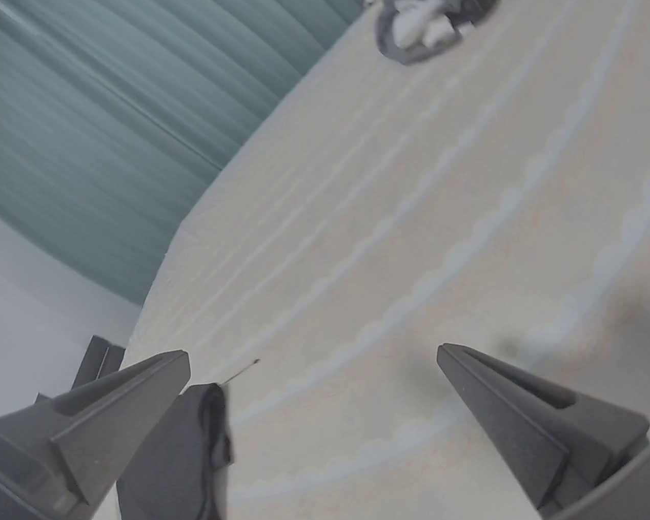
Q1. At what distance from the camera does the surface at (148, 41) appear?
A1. 967 millimetres

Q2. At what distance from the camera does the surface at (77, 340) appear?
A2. 1585 millimetres

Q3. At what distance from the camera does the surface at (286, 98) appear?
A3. 1051 millimetres

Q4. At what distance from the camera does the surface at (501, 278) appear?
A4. 142 millimetres

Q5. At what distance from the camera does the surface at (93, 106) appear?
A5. 1089 millimetres

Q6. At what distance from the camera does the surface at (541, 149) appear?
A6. 148 millimetres

